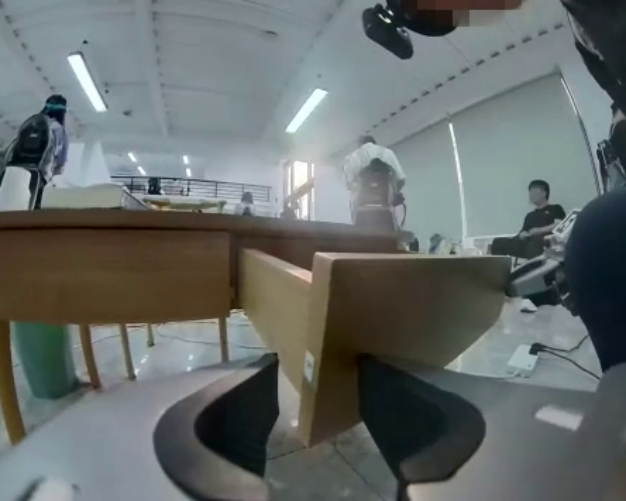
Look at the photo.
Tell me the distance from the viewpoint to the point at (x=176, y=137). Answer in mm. approximately 3463 mm
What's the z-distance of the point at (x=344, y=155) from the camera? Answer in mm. approximately 4741 mm
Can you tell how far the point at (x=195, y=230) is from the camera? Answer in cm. approximately 24.4 cm
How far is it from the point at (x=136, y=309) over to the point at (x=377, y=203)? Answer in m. approximately 1.681 m
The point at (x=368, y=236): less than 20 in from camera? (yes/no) yes
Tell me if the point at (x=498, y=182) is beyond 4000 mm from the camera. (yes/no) no
